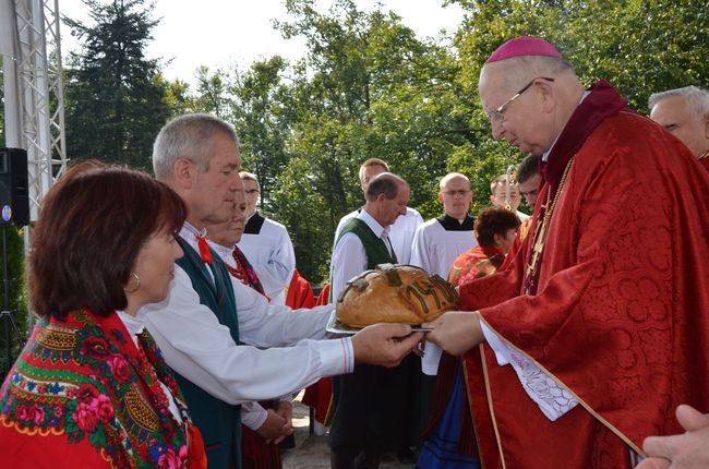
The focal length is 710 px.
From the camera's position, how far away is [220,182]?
2.91m

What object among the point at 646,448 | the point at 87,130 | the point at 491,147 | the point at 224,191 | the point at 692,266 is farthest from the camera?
the point at 87,130

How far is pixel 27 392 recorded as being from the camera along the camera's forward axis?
178cm

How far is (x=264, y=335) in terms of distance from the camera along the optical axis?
3367 millimetres

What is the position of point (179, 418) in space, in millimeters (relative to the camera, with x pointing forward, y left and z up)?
(2133, 526, -553)

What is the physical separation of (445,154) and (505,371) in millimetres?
19113

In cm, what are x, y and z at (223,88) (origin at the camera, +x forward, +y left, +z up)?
(3822, 708, 785)

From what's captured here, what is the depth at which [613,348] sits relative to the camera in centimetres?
238

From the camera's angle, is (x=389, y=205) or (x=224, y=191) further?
(x=389, y=205)

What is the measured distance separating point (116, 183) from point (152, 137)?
33719 mm

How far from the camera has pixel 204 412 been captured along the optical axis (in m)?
2.65

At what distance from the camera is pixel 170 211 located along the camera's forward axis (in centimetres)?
204

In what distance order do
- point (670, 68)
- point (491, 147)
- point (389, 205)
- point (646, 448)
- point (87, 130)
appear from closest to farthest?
point (646, 448), point (389, 205), point (670, 68), point (491, 147), point (87, 130)

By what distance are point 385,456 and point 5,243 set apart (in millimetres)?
5154

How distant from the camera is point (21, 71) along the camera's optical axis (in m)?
10.6

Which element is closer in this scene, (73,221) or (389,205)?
(73,221)

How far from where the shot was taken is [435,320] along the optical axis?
281 centimetres

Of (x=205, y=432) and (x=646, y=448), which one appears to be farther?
(x=205, y=432)

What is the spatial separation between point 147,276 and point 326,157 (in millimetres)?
26542

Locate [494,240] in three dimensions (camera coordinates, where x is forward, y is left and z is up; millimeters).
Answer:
(5184, -1024, -44)

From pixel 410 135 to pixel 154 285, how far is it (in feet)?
65.5

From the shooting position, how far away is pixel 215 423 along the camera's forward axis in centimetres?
266

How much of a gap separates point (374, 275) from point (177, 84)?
41.6 metres
